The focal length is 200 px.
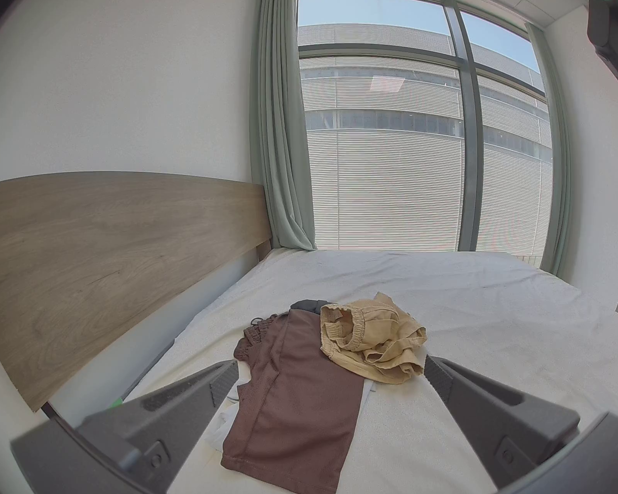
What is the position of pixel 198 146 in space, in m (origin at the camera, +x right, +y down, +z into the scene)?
(-0.483, -0.440, 0.769)

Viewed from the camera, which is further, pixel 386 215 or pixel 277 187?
pixel 386 215

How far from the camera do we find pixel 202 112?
76.6 centimetres

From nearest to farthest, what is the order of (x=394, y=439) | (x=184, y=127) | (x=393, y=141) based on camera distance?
(x=394, y=439)
(x=184, y=127)
(x=393, y=141)

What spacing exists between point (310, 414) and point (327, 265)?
872 mm

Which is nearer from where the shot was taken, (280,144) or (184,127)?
(184,127)

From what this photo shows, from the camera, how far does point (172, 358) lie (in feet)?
1.364

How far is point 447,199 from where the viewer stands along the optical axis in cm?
139.4

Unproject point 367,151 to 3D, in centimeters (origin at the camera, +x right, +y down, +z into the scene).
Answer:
(42.5, -73.0, 139.8)

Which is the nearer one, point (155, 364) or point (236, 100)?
point (155, 364)

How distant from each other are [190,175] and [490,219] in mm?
2034

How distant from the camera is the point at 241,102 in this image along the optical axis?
3.753ft

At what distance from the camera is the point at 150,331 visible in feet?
1.496

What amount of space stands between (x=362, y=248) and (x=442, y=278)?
0.743 meters

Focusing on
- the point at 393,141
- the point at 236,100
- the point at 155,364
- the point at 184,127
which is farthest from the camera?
the point at 393,141

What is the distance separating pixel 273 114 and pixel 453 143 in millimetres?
1420

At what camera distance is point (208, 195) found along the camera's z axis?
78.8 cm

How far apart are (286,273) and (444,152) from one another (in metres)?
1.534

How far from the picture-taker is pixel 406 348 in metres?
0.376

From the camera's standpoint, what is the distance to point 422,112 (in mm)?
1279

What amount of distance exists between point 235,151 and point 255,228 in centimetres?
48.4

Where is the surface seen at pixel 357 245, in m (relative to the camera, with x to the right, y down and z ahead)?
(0.379, -0.013, 1.544)

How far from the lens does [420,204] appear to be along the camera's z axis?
1431mm
